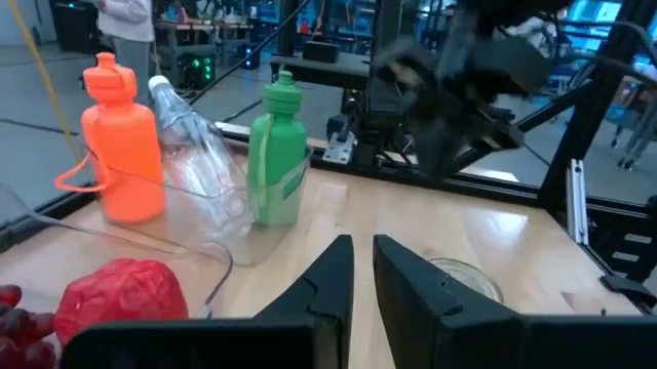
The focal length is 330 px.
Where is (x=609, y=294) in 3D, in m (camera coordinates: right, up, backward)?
(0.357, -0.137, -0.423)

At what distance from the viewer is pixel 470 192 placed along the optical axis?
0.636 metres

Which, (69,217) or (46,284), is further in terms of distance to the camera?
(69,217)

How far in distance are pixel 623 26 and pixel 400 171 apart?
396mm

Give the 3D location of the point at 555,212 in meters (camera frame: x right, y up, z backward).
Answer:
(0.417, -0.046, -0.612)

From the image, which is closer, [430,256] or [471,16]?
[471,16]

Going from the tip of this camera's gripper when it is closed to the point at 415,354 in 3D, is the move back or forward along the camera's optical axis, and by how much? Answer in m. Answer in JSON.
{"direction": "back", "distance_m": 0.039}

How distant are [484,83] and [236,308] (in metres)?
0.323

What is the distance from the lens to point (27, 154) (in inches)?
89.78

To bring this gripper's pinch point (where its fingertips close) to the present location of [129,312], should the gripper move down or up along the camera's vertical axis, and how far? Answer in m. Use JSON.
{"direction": "down", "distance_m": 0.060}

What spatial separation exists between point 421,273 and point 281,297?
0.032m

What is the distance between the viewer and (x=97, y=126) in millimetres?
352

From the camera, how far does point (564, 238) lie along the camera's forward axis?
541 millimetres

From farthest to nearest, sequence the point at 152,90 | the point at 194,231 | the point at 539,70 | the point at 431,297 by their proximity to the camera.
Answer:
1. the point at 152,90
2. the point at 194,231
3. the point at 539,70
4. the point at 431,297

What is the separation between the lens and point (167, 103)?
466 millimetres

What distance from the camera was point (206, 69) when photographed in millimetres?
4313

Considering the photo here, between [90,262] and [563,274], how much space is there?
1.918ft

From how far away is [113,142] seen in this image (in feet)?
1.183

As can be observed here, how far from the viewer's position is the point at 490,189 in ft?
2.096

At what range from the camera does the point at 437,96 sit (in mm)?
308

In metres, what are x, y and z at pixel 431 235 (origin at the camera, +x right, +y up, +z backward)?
(0.150, -0.070, -0.497)

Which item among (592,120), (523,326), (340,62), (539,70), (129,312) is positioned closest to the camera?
(523,326)

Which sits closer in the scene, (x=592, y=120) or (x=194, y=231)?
(x=194, y=231)

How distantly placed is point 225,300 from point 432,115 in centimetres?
27.5

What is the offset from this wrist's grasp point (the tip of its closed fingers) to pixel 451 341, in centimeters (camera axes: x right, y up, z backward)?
(0.9, -0.6, 5.6)

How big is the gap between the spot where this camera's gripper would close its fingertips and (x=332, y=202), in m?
0.439

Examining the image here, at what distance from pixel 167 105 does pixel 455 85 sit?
0.378m
